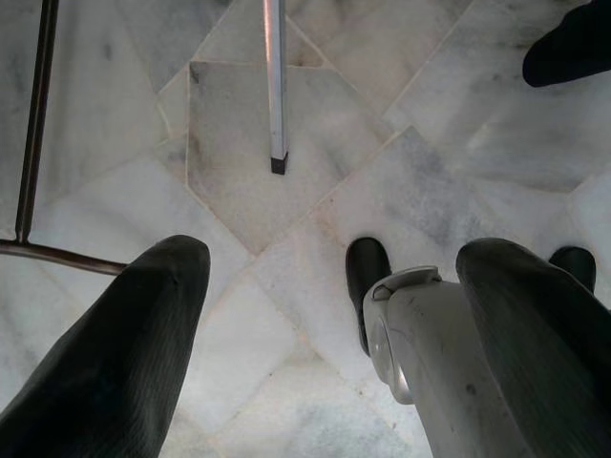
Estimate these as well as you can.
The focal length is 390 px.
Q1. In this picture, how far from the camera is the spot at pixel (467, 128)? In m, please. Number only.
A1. 0.609

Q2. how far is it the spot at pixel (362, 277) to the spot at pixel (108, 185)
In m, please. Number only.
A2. 0.452

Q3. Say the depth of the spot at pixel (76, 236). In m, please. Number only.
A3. 0.657

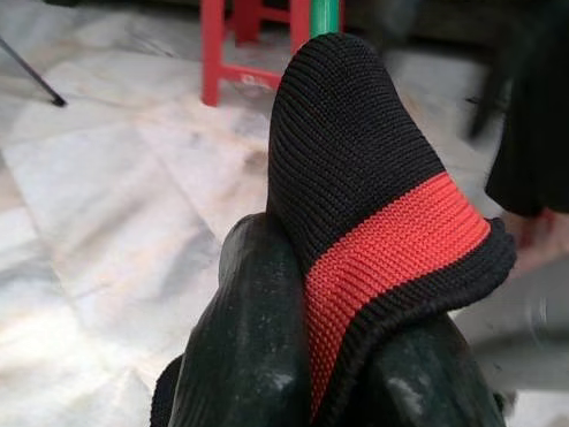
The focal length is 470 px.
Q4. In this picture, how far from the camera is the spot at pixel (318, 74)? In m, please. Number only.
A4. 0.078

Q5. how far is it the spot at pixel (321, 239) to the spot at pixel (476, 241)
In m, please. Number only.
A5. 0.022

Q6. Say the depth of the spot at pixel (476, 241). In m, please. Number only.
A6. 0.065

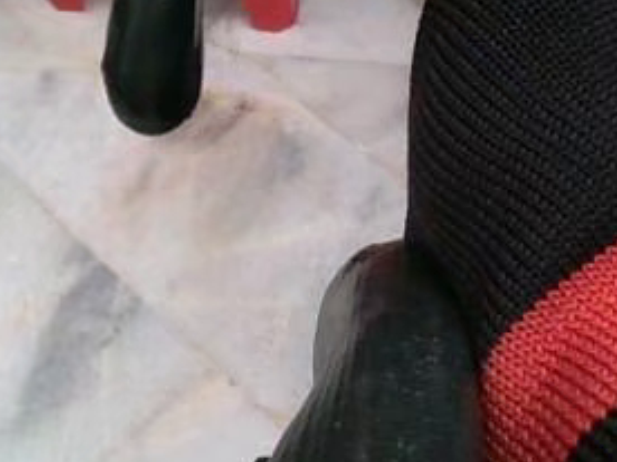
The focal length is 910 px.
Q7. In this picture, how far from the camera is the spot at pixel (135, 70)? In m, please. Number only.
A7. 0.148

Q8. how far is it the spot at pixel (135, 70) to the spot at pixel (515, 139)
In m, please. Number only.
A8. 0.093

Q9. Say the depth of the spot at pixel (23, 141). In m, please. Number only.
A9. 1.141

